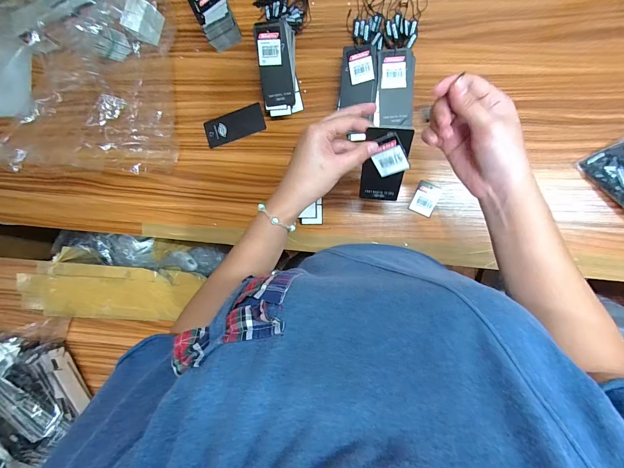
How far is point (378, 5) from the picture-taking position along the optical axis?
474mm

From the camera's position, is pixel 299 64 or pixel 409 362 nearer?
pixel 409 362

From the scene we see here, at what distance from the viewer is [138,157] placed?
1.696ft

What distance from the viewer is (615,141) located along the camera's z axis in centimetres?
42.2

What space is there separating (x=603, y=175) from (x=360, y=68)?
38.1 centimetres

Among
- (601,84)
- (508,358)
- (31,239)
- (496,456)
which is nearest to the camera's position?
(496,456)

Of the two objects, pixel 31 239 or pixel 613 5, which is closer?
pixel 613 5

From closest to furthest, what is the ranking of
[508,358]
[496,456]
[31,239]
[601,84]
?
[496,456] → [508,358] → [601,84] → [31,239]

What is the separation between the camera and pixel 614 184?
16.27 inches

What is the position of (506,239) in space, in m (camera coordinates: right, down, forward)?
(0.192, 0.006, 0.291)

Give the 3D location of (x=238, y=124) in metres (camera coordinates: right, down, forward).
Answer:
(-0.129, -0.192, 0.519)

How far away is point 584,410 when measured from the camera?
144 mm

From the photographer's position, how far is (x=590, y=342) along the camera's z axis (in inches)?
10.38

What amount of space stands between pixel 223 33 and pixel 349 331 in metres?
0.516

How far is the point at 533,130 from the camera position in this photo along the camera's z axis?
0.456 meters

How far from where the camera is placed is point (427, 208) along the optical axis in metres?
0.473

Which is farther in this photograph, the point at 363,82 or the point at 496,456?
the point at 363,82

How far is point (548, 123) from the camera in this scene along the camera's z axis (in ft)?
1.474

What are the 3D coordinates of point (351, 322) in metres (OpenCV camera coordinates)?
(0.026, 0.058, 0.194)

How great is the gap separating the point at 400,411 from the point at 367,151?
0.243 meters

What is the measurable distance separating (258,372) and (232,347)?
0.077 ft

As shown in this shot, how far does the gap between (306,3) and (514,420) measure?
597 millimetres

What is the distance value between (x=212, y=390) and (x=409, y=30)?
544 mm
